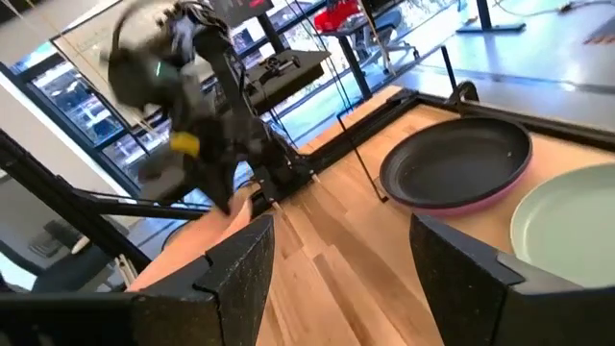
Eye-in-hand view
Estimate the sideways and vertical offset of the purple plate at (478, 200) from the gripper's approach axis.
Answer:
right by 17.5 cm / down by 9.6 cm
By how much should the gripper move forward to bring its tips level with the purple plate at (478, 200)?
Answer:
22.6 cm
